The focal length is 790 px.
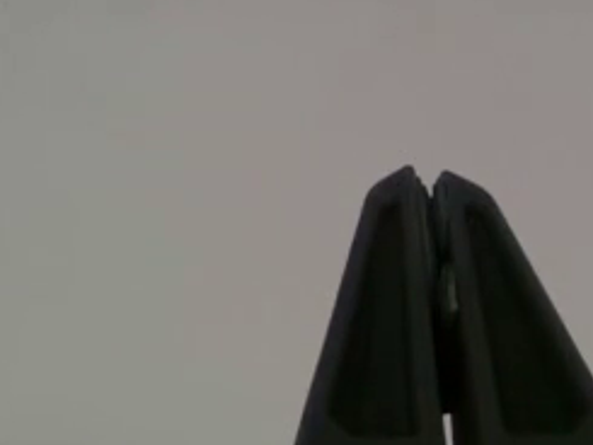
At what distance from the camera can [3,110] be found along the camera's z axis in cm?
50.1

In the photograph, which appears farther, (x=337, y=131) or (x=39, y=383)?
(x=337, y=131)

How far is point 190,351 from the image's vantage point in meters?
0.363

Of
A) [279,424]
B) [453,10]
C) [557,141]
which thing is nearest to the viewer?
[279,424]

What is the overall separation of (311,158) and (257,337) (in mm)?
126

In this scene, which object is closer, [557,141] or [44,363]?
[44,363]

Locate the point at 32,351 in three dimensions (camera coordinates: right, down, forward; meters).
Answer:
(-0.118, 0.059, 0.369)

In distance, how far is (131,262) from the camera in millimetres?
402

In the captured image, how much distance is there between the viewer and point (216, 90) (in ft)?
1.639

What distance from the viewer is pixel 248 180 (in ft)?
1.444

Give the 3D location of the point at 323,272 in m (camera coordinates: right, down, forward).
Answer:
(0.014, 0.025, 0.390)

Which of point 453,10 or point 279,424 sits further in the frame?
point 453,10

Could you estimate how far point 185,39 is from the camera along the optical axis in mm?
544

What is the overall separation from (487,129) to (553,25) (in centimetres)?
13.1

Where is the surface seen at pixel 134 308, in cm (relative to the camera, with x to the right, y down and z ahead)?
(-7.6, 4.1, 38.3)

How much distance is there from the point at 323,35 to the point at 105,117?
15.6cm

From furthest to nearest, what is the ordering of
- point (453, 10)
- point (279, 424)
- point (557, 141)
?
point (453, 10), point (557, 141), point (279, 424)

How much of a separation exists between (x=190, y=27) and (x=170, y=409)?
30.2 centimetres

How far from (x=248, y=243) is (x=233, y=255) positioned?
1.0 centimetres

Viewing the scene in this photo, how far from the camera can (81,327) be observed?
1.236 ft

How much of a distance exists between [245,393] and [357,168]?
0.152 metres

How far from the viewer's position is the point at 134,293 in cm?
38.8

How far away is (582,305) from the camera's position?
366 millimetres
